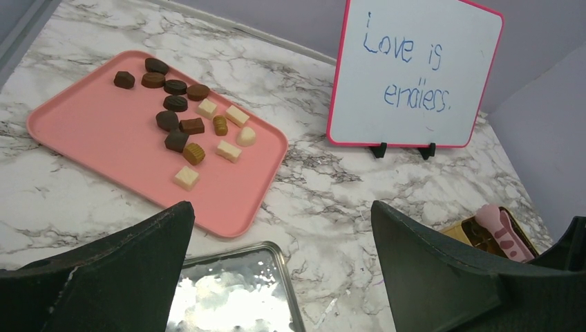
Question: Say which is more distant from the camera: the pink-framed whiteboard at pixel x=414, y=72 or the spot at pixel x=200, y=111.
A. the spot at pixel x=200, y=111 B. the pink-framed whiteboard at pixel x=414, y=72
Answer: B.

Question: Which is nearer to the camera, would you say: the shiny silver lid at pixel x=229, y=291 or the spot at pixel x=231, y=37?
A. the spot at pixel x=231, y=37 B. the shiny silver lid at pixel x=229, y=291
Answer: B.

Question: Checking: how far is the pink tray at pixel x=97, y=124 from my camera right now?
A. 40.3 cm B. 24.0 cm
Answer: A.

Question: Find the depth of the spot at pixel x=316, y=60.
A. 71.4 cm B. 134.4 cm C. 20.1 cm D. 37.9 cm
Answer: A.

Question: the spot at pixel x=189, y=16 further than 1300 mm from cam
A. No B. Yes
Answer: A.

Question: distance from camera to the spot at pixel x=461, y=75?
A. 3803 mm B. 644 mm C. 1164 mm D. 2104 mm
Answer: B.

